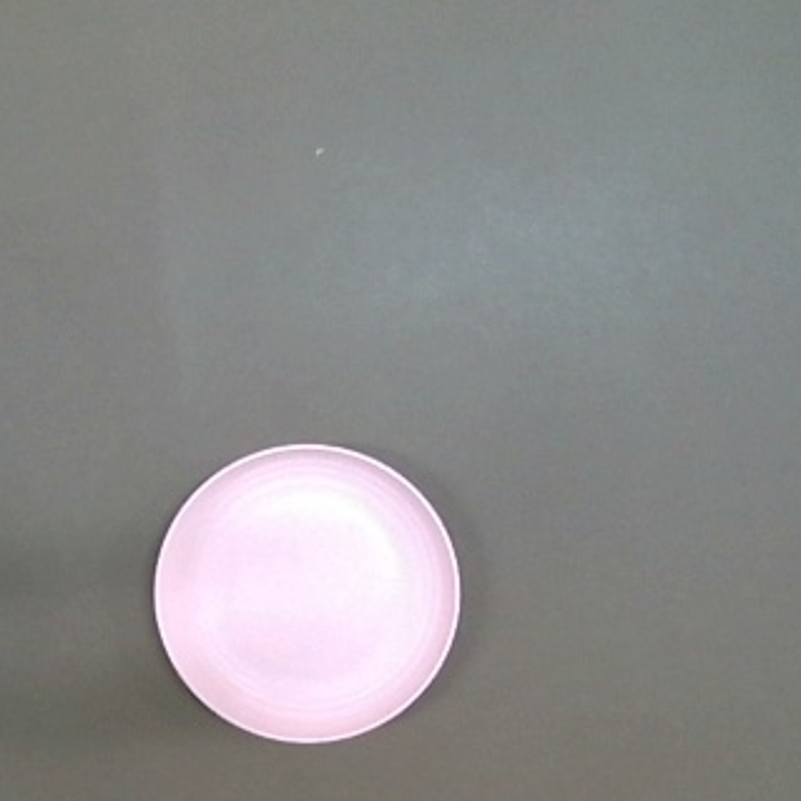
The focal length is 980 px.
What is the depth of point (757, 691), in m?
0.671
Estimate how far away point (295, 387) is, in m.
0.636
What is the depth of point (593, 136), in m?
0.621
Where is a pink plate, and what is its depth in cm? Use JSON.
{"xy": [305, 568], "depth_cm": 64.2}
